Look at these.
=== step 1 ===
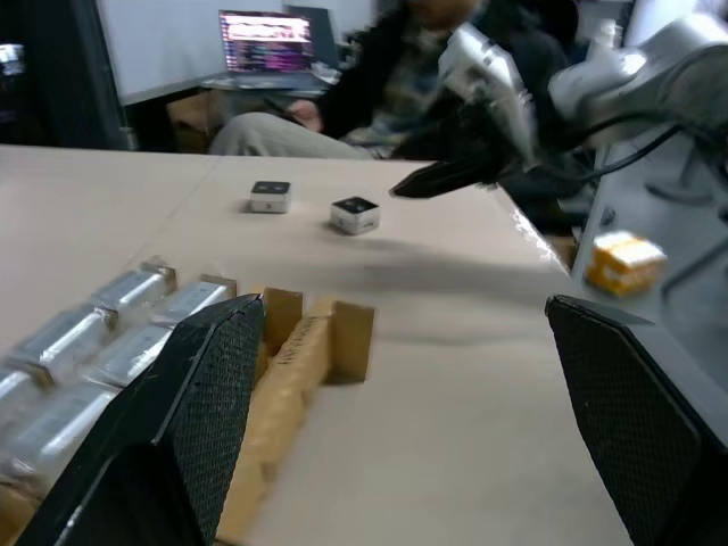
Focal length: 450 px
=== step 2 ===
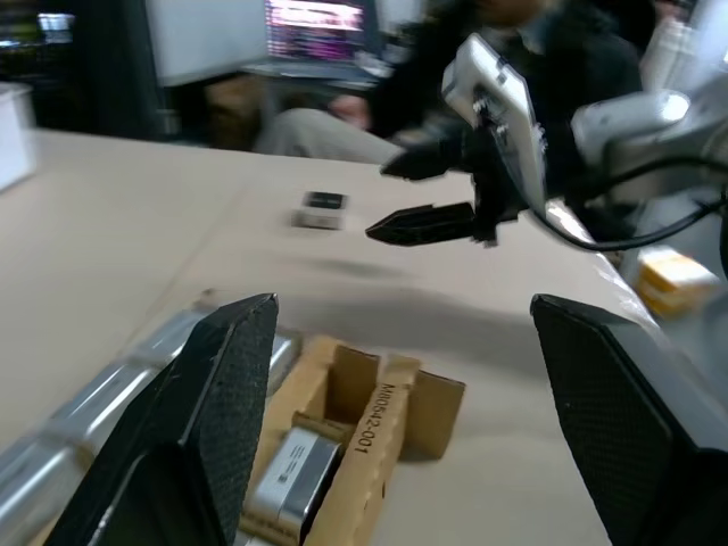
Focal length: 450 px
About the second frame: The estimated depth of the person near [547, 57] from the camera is 33.2 inches.
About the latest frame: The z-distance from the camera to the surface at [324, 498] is 6.9 inches.
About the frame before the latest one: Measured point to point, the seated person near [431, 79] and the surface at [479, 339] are 30.0 inches apart.
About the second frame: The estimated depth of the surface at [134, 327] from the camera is 11.9 inches.
